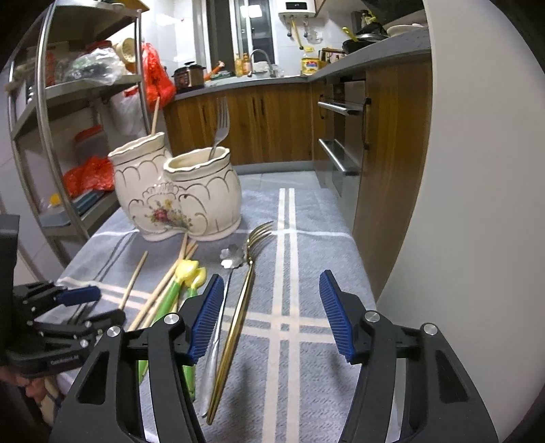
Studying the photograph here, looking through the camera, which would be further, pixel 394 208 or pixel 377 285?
pixel 377 285

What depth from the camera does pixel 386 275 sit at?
1.485 ft

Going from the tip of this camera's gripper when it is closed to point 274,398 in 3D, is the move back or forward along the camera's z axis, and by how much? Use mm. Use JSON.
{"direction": "back", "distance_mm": 23}

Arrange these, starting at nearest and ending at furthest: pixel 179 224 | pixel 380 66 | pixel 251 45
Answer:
pixel 179 224 < pixel 380 66 < pixel 251 45

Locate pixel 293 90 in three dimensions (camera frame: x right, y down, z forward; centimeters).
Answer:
(14.8, -99.9, 132.4)

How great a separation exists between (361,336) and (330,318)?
27 mm

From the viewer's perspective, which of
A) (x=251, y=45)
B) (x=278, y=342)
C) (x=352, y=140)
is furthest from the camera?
(x=251, y=45)

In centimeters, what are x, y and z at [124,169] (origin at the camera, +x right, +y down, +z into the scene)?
(-17.4, -6.5, 19.5)

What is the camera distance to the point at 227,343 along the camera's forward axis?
0.455 ft

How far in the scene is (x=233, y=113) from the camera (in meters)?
1.436

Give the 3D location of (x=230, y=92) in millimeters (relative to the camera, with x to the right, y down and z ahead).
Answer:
(-320, -1003, 1333)

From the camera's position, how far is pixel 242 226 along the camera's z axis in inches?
10.78

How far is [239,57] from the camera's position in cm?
162.5

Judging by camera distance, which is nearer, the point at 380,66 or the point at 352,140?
the point at 380,66

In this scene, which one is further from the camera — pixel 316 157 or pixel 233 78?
pixel 233 78

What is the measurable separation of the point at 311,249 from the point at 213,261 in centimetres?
10.8

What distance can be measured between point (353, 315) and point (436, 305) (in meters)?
0.131

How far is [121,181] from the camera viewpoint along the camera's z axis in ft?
0.659

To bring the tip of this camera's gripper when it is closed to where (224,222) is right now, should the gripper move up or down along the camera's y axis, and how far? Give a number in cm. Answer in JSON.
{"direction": "up", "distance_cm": 4.0}

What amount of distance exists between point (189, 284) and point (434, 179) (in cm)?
25.1

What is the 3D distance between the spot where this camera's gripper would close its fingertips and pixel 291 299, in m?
0.057

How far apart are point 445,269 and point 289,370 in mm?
149

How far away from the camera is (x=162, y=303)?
164mm

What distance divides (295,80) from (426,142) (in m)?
1.364

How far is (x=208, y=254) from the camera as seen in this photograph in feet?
0.770

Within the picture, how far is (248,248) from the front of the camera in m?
0.224

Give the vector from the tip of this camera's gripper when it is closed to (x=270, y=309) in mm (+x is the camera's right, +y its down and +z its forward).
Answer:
(-3, 36, 41)
